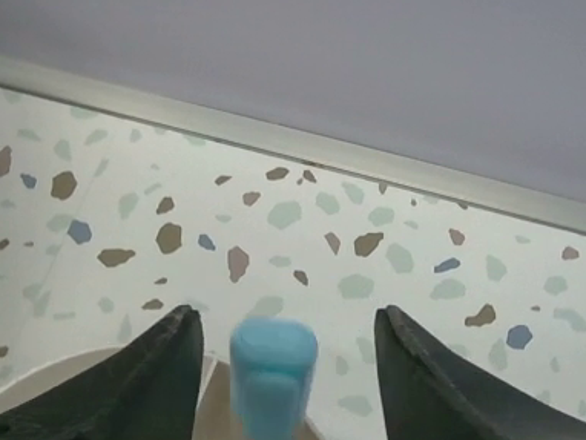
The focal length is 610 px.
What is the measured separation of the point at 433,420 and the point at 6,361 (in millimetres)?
266

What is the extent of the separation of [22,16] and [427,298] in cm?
29.7

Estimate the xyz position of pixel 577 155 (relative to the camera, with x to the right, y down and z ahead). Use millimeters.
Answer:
(169, -38, 360)

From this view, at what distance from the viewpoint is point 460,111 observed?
1.159 feet

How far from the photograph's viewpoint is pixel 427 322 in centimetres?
32.3

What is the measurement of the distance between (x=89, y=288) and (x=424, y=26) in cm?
21.9

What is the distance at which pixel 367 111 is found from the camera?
0.373 meters

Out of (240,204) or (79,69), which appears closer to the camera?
(240,204)

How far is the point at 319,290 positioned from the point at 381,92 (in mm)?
122

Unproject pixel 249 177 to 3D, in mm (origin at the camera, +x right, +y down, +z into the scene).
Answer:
(-26, -25, 359)

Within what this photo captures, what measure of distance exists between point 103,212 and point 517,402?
0.292m

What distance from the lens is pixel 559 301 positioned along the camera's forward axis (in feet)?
1.096

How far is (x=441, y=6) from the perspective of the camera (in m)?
0.294

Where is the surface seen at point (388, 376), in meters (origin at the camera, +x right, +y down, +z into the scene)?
(0.022, 0.036, 0.136)

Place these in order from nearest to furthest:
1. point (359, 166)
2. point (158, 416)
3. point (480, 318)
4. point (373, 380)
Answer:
point (158, 416), point (373, 380), point (480, 318), point (359, 166)

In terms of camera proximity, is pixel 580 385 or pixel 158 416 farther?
pixel 580 385

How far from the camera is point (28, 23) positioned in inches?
14.93

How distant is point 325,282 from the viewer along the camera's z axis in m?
0.330

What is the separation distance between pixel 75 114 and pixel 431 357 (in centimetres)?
32.2

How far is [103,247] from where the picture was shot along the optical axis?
1.085 ft

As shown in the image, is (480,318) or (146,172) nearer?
(480,318)

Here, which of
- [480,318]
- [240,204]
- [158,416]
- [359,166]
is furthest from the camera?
[359,166]

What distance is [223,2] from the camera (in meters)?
0.326
